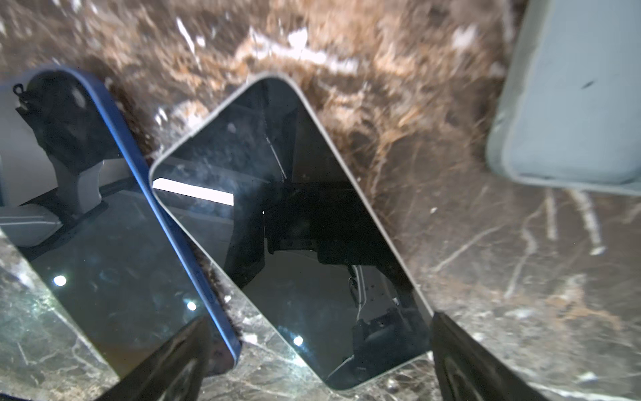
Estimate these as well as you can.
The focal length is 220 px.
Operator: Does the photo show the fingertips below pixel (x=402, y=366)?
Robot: no
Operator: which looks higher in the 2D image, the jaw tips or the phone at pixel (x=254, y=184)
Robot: the phone at pixel (x=254, y=184)
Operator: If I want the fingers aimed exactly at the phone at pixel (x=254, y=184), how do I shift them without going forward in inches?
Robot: left by 1.0 inches; up by 2.0 inches
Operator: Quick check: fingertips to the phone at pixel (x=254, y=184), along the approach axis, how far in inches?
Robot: 0.9 inches
